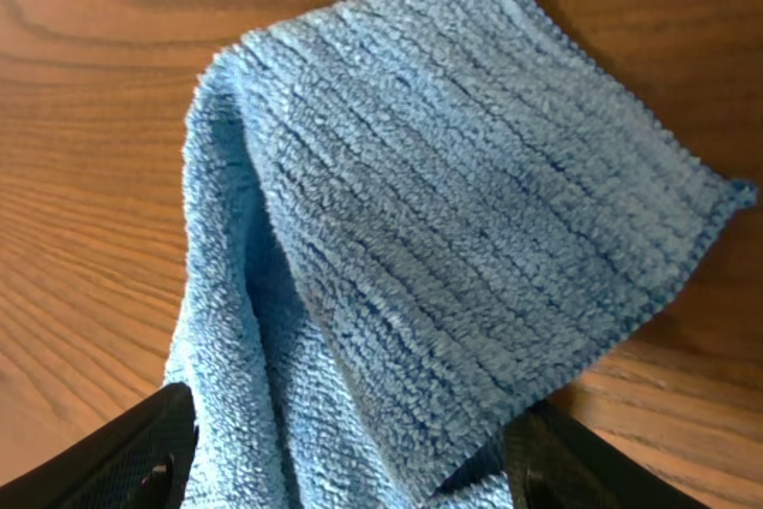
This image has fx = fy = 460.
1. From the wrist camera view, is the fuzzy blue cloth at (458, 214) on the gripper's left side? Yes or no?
No
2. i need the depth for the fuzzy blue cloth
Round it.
Roughly 11 cm
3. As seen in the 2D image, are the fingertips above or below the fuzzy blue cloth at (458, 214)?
Below
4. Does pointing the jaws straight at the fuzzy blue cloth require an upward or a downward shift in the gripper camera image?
Up
